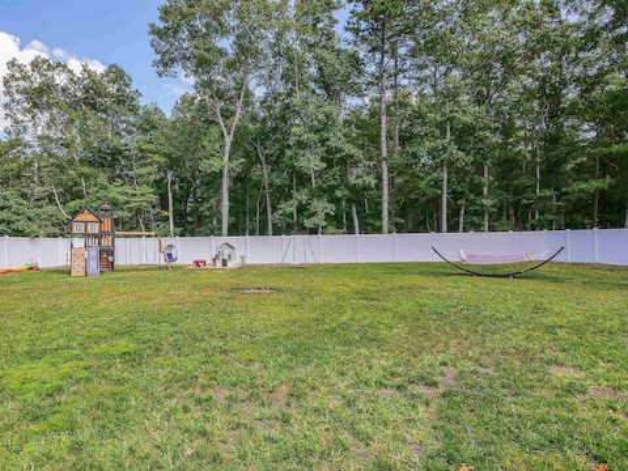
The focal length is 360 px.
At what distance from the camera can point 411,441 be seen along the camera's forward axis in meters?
2.05

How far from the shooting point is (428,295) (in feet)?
22.7

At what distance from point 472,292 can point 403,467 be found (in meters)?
6.06

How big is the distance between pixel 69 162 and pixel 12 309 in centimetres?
1903

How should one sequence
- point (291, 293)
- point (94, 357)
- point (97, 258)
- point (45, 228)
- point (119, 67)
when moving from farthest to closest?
point (119, 67)
point (45, 228)
point (97, 258)
point (291, 293)
point (94, 357)

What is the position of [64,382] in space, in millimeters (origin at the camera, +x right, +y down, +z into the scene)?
(-1984, 1171, 2613)

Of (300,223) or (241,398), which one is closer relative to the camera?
(241,398)

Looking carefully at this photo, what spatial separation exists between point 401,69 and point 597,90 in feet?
28.7

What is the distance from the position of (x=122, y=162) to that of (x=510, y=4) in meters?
23.0

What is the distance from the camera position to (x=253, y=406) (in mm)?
2399

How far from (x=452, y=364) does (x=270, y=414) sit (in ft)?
5.89

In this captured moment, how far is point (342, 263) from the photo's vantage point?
633 inches

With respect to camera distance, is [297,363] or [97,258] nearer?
[297,363]

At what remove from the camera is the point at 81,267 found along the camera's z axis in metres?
11.5

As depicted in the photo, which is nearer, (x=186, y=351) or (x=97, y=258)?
(x=186, y=351)

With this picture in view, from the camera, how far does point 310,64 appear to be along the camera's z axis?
19802 mm

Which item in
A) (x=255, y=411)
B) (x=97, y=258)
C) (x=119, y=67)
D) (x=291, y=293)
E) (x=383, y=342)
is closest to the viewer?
(x=255, y=411)

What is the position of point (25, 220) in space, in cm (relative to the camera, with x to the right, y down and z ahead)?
(-1377, -72, 1547)

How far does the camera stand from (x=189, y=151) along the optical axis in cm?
2225

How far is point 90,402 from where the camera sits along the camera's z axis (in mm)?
2319

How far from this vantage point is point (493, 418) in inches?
91.8

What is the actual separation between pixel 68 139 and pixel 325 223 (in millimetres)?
16431

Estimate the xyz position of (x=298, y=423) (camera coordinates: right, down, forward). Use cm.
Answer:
(-10, 115, 219)
